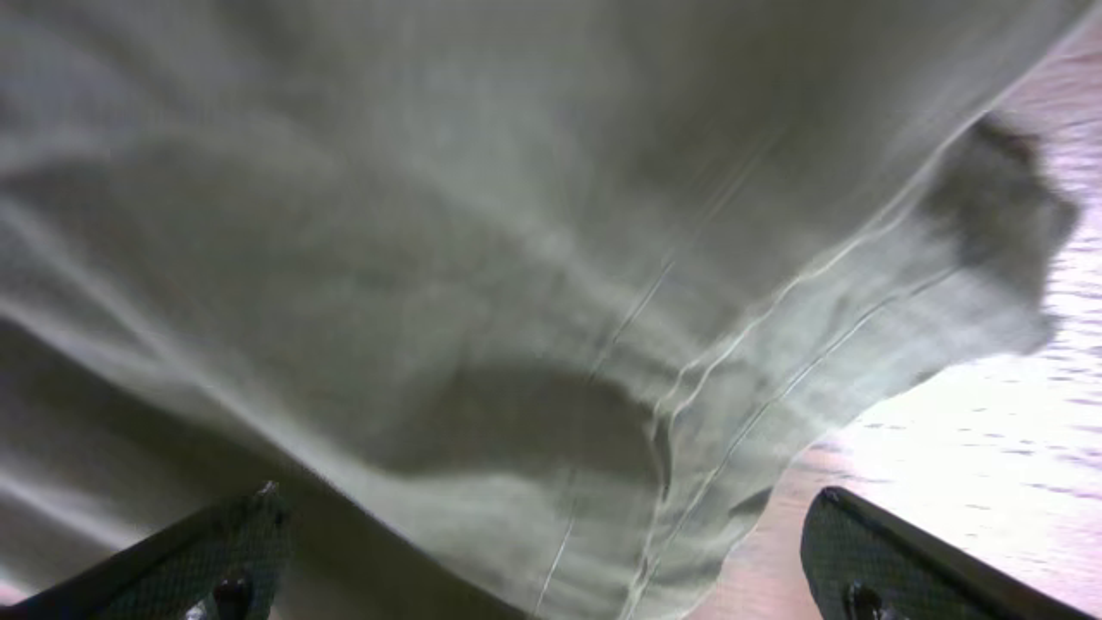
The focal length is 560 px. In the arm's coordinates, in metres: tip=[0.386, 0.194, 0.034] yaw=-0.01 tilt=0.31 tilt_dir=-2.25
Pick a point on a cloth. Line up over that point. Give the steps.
Cloth: at (476, 264)
Spot straight below the gripper: (585, 337)
Gap right in the image ≈ -0.026 m
Gap up in the image ≈ 0.016 m
Image right, in the arm's axes = (cos(yaw), sin(yaw)) = (cos(-0.01), sin(-0.01)) = (1.000, -0.010)
Image up, in the arm's axes = (-sin(yaw), cos(yaw)) = (0.010, 1.000)
Move = gap right · image right + gap up · image up = -0.026 · (1.000, -0.010) + 0.016 · (0.010, 1.000) = (-0.026, 0.016) m
Target = tip + move = (0.386, 0.194) + (-0.026, 0.016) = (0.360, 0.210) m
Length of the move = √((-0.026)² + 0.016²) = 0.031 m
Lined up before the move (within 0.02 m)? 0.031 ≥ 0.02, so no
